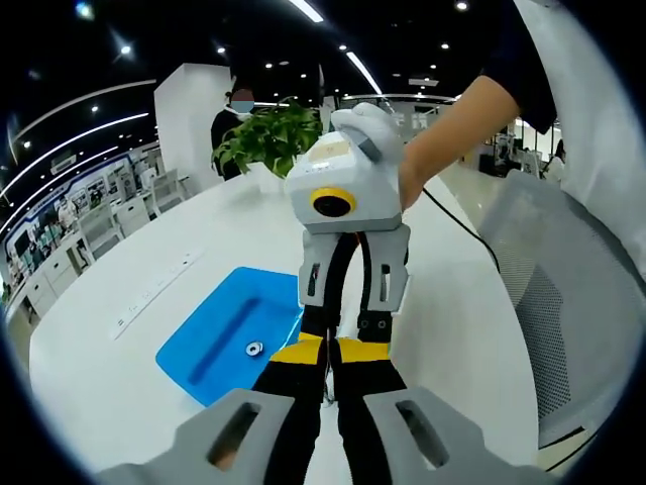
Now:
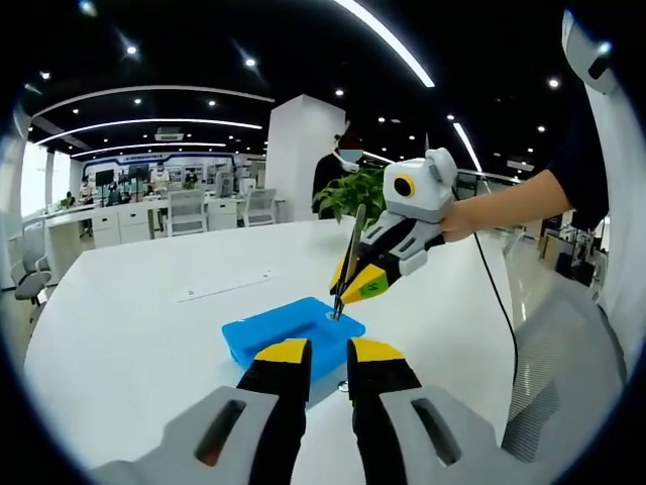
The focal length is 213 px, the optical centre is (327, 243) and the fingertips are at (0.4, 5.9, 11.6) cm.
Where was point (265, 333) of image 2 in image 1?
[207, 336]
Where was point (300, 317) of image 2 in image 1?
[237, 297]
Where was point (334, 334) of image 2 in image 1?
[281, 301]
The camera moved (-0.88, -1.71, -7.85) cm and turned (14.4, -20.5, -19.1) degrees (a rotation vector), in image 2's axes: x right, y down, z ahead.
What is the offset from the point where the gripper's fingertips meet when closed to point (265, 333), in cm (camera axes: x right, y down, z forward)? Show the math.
Same point in image 1: (207, 336)
Lens distortion: too large to triangulate
Estimated depth ~ 29.5 cm
Right of the camera ~ -9.4 cm
Down from the camera ~ 13.9 cm
From the fingertips = (right, down, depth) - fingertips = (-9.4, 13.9, 29.5) - (0.4, 5.9, 11.6) = (-9.8, 8.0, 17.9) cm
Would closing now pinch that exact spot? no
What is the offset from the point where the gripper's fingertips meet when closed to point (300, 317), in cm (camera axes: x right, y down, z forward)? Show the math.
Same point in image 1: (237, 297)
Lens distortion: too large to triangulate
Estimated depth ~ 34.0 cm
Right of the camera ~ -4.5 cm
Down from the camera ~ 12.5 cm
From the fingertips = (right, down, depth) - fingertips = (-4.5, 12.5, 34.0) - (0.4, 5.9, 11.6) = (-4.9, 6.6, 22.4) cm
Would closing now pinch that exact spot? no
